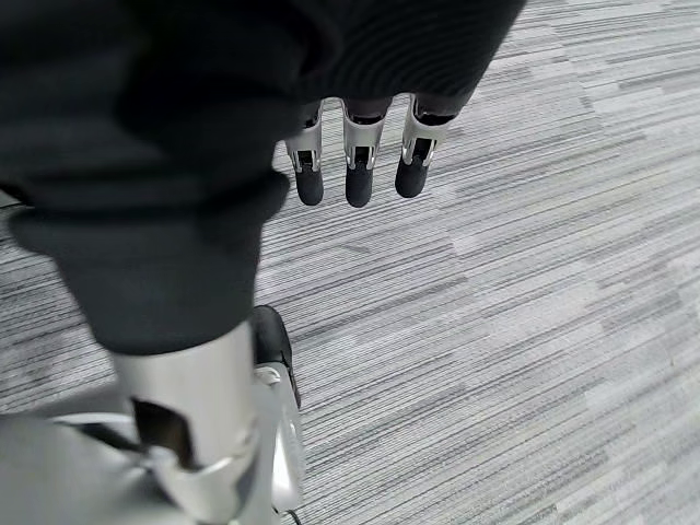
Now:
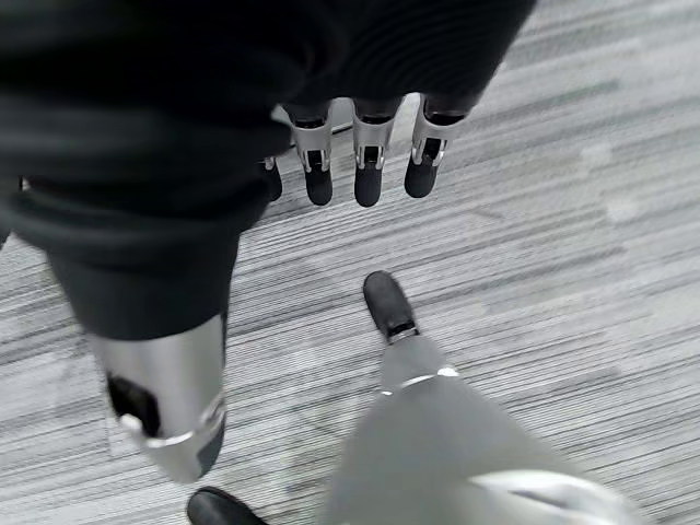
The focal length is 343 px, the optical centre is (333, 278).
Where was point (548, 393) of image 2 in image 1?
[409, 414]
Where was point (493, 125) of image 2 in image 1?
hidden
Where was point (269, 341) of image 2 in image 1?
hidden
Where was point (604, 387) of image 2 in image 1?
[453, 403]
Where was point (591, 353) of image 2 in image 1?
[443, 373]
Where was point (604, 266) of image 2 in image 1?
[451, 294]
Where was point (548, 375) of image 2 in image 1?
[408, 398]
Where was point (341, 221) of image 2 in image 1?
hidden
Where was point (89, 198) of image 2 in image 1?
on the gripper
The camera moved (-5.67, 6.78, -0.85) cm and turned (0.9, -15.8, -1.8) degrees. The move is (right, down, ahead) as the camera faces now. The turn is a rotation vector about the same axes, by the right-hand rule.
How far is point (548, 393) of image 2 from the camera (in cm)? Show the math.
Same point in image 1: (409, 414)
Lens distortion: small
Without the rotation = (409, 414) rotated by (-0.9, 15.8, 1.8) degrees = (513, 439)
Parallax in y = 439 - 393 = 46 px
Pixels from centre = 439 - 278 = 161 px
Depth = (focal length * move down - pixels from centre * move ahead) / parallax = (343 * 6.78 - 161 * (-0.85)) / 46 = (2325.54 - (-136.85)) / 46 = 2462.39 / 46 = 53.5 cm
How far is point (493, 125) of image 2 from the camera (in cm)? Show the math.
Same point in image 1: hidden, so can't triangulate
Depth by eye: about 59.0 cm
